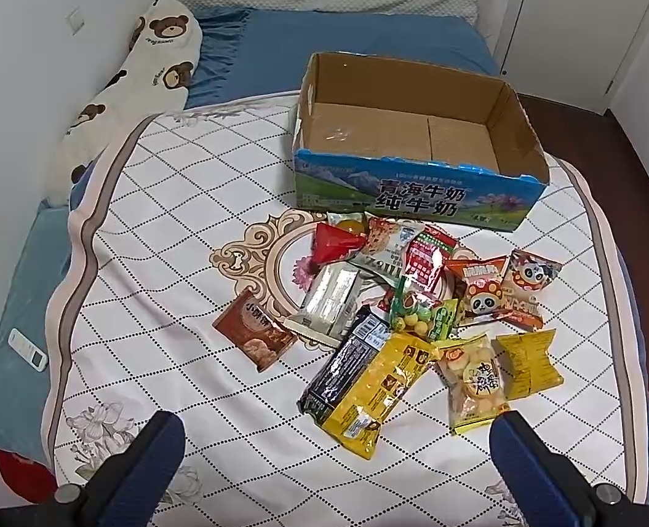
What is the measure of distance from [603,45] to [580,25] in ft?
0.67

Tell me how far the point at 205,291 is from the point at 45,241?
2.318 feet

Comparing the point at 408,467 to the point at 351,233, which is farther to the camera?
the point at 351,233

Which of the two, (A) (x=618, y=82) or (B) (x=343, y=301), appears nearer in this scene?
(B) (x=343, y=301)

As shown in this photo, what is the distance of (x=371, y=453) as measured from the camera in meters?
0.36

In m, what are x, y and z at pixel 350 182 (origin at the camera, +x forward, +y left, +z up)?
(0.430, -0.029, 0.093)

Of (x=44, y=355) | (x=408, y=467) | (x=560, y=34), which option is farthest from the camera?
(x=560, y=34)

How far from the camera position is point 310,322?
41.7 cm

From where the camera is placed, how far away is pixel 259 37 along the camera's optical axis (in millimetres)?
1342

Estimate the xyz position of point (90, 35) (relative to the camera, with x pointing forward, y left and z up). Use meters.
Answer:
(0.972, 0.830, 0.835)

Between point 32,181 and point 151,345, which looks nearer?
point 151,345

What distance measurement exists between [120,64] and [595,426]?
1724 mm

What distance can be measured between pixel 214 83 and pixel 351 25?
2.112 feet

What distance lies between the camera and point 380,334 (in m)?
0.42

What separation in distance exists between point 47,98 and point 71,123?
146 mm

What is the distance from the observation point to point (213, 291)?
0.43 meters

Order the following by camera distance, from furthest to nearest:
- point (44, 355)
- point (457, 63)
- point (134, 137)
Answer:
point (457, 63) → point (44, 355) → point (134, 137)

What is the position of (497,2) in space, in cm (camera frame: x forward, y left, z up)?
(138.3, -81.7, 130.4)

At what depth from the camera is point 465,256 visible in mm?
461

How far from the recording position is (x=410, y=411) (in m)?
0.39

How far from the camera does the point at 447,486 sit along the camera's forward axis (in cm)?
31.9

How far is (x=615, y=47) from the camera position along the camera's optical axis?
138.5cm

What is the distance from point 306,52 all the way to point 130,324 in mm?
1243
